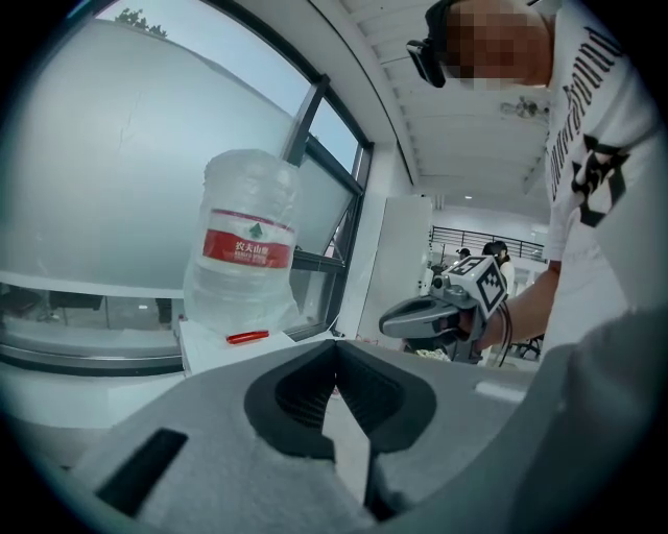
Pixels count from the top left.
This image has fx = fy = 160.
Do you think the surface at (223,247) or the surface at (425,152) is closer to the camera? Use a full sentence. Of the surface at (223,247) and the surface at (425,152), the one in front from the camera's view is the surface at (223,247).
Which of the surface at (402,270) and the surface at (344,277) is at the front, depth-wise? Use a full sentence. The nearer to the camera, of the surface at (402,270) and the surface at (344,277), is the surface at (402,270).
quick q: the surface at (453,158) under 2.6 feet from the cam? no
How distant is the surface at (223,247) from the surface at (402,270)? Round it. Use a full sentence. The actual distance between the surface at (402,270) and the surface at (223,247) is close to 4 feet.
the surface at (352,185) further from lens than the surface at (222,177) yes
Not the pixel distance, the real one: how far is the surface at (352,185) from the surface at (453,158)? Round it. Use a full sentence. The estimated distance from the surface at (453,158) to the surface at (352,185) is 6 feet.
